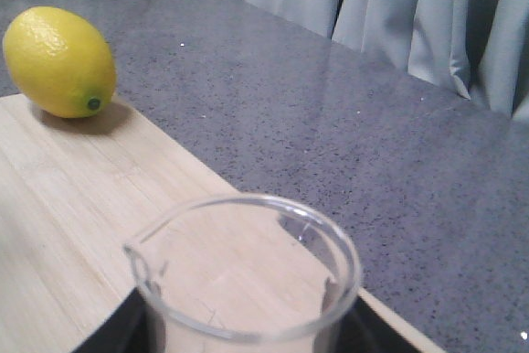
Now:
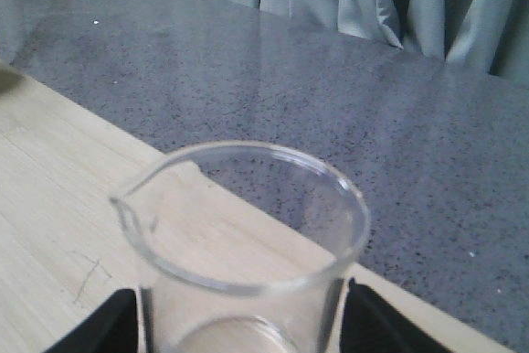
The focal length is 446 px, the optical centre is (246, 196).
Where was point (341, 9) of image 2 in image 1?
[413, 52]
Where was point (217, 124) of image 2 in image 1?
[296, 171]
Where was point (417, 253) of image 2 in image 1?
[476, 329]
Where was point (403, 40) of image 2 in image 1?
[471, 91]
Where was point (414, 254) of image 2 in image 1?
[472, 329]
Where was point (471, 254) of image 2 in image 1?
[524, 335]
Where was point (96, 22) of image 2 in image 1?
[182, 44]
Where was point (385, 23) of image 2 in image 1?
[456, 74]
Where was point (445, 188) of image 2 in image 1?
[504, 264]
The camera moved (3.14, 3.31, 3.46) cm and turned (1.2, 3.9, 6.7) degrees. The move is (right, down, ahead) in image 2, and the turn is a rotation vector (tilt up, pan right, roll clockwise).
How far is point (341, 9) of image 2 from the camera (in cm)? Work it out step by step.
Match in image 1: (413, 52)
Lens distortion: small
Corrected for the turn = (413, 52) rotated by (-1.2, -3.9, -6.7) degrees = (362, 49)
Parallax in y = 49 - 9 = 40 px
Pixels from centre = 49 - 196 = -147 px
Depth = (focal length × move down - pixels from centre × move ahead) / parallax = (446 × 3.31 - (-147) × 3.46) / 40 = (1476.26 - (-508.62)) / 40 = 1984.88 / 40 = 49.6 cm
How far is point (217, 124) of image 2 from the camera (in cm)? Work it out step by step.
Match in image 1: (296, 171)
Lens distortion: small
Corrected for the turn = (296, 171) rotated by (-1.2, -3.9, -6.7) degrees = (263, 177)
Parallax in y = 177 - 124 = 53 px
Pixels from centre = 177 - 196 = -19 px
Depth = (focal length × move down - pixels from centre × move ahead) / parallax = (446 × 3.31 - (-19) × 3.46) / 53 = (1476.26 - (-65.74)) / 53 = 1542 / 53 = 29.1 cm
